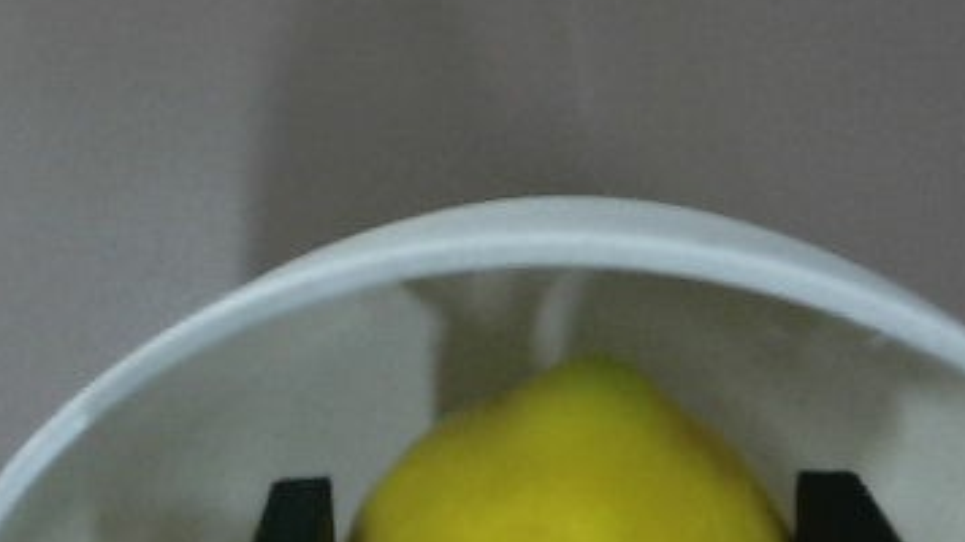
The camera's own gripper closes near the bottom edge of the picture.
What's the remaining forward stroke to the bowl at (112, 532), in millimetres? About 8mm.
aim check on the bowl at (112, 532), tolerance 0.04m no
